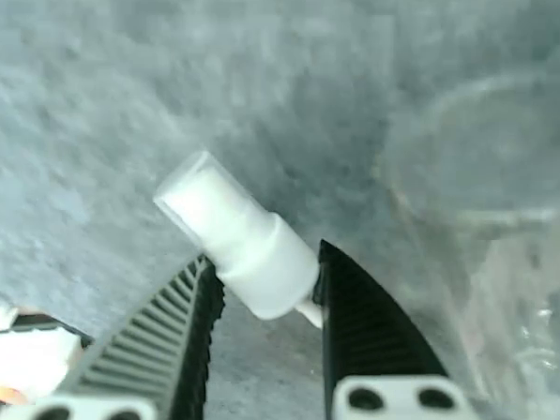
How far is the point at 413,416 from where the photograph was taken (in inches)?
2.78

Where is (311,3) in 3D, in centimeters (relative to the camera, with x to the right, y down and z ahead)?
(0.7, -4.6, 9.5)

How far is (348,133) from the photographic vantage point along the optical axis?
11.2 centimetres

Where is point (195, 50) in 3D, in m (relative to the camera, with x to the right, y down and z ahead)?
(-0.021, -0.040, 0.105)

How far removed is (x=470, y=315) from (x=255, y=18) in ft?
0.39

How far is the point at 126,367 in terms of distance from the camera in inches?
3.34

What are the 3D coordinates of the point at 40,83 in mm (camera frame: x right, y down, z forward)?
(-67, -35, 118)

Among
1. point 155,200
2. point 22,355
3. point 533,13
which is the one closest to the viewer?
point 533,13

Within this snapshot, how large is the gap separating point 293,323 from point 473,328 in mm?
66

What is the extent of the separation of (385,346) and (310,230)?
0.05 meters

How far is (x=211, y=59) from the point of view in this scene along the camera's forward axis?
0.348 feet

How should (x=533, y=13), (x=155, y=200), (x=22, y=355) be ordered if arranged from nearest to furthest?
1. (x=533, y=13)
2. (x=155, y=200)
3. (x=22, y=355)

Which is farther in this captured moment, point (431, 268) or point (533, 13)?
point (431, 268)

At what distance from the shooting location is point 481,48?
0.312ft

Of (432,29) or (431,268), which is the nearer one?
(432,29)

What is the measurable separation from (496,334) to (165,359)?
0.396ft

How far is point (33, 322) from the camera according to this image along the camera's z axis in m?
0.19

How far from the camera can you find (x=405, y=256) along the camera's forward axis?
0.14m

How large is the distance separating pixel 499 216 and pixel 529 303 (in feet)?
0.13

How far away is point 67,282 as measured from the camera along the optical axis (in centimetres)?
17.2

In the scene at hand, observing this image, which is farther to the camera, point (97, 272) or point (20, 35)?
point (97, 272)

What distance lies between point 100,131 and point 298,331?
104 mm

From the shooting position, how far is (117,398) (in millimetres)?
75
